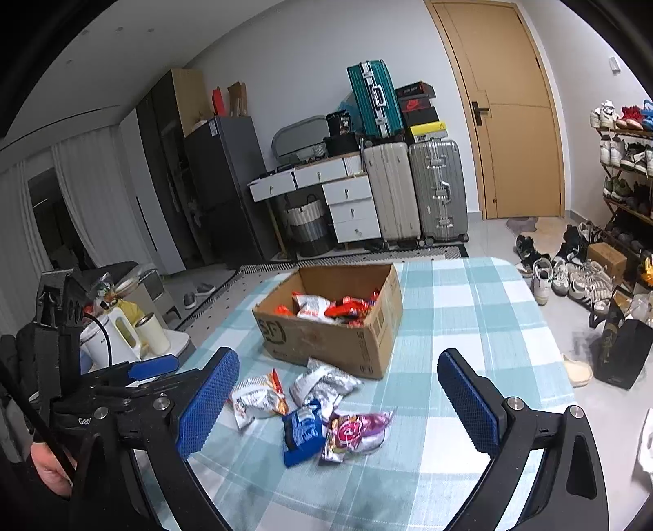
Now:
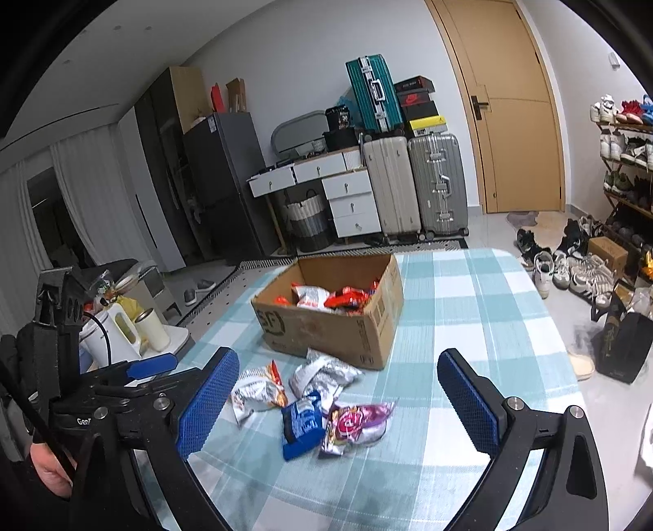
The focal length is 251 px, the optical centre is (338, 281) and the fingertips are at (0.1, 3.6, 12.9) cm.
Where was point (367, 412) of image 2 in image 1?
[366, 421]
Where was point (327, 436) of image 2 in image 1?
[328, 444]
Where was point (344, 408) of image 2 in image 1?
[343, 416]
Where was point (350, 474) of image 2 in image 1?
[349, 480]
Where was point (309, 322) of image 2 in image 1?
[310, 333]
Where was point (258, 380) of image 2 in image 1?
[260, 388]
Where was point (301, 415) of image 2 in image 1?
[302, 423]
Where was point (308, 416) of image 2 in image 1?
[309, 424]
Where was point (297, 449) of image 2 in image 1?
[297, 456]
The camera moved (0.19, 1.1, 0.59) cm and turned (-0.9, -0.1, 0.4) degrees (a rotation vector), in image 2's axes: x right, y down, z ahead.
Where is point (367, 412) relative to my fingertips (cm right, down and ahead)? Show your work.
In image 1: (366, 421)
Lens distortion: too large to triangulate
Depth ≈ 25.9 cm
Right of the camera ≈ 3.3 cm
Down from the camera ≈ 15.0 cm
From the fingertips = (right, down, depth) - fingertips = (3.3, 15.0, 25.9) - (0.1, 3.6, 12.9) = (3.2, 11.4, 13.0) cm
Is that point where the fingertips would close? no
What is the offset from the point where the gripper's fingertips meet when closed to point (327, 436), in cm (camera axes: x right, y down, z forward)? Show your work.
In image 1: (328, 444)
Lens distortion: too large to triangulate
Depth ≈ 24.6 cm
Right of the camera ≈ -1.2 cm
Down from the camera ≈ 17.6 cm
From the fingertips = (right, down, depth) - fingertips = (-1.2, 17.6, 24.6) - (0.1, 3.6, 12.9) = (-1.3, 14.0, 11.7) cm
Is that point where the fingertips would close? no
